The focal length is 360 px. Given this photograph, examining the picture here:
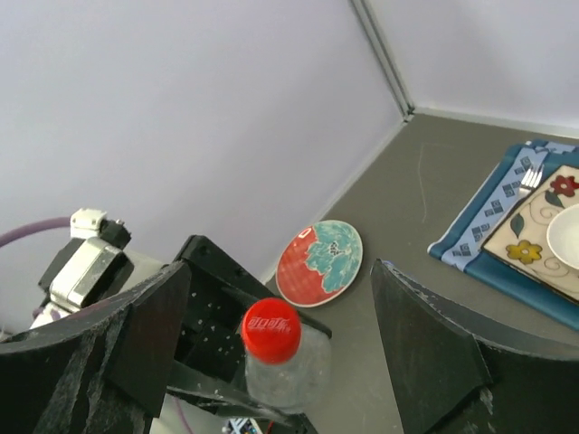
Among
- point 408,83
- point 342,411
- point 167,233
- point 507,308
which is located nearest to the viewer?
point 507,308

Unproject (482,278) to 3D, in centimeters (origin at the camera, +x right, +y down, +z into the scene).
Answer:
(32.0, 9.6, 58.3)

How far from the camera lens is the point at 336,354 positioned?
659mm

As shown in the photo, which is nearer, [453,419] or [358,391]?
[453,419]

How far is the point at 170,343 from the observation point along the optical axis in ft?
0.405

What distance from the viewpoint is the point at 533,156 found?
2.183 ft

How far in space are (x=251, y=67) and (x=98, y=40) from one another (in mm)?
288

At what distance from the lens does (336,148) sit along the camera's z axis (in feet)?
3.045

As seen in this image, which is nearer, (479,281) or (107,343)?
(107,343)

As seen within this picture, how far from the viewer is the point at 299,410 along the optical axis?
0.747 ft

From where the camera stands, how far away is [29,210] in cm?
63.2

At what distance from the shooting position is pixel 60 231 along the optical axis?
66.7 cm

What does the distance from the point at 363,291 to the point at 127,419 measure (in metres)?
0.652

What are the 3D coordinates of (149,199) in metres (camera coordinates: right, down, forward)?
(-0.290, -0.043, 0.734)

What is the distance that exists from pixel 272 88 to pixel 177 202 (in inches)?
12.90

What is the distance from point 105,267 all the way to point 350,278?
565mm

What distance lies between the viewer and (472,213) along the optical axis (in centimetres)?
67.0

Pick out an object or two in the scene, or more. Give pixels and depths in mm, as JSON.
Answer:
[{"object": "red cap", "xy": [270, 328], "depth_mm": 175}]
